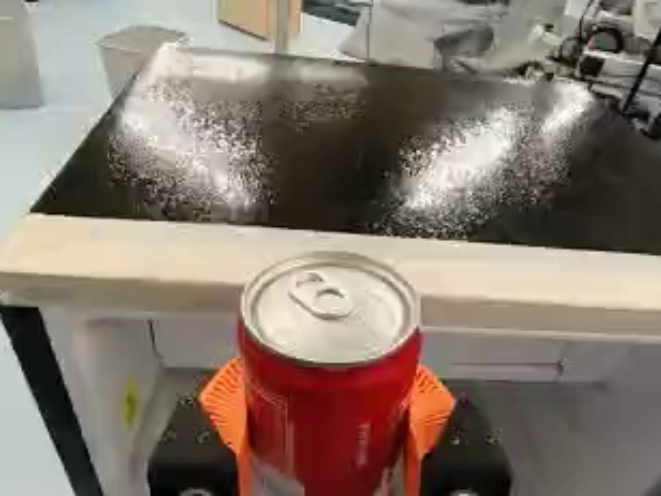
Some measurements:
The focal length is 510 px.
the surface at (578, 288) depth value (cm): 27
3D dist the surface at (647, 458) to the surface at (239, 24) (cm): 378
depth offset the surface at (239, 24) relative to the surface at (80, 179) (cm): 333
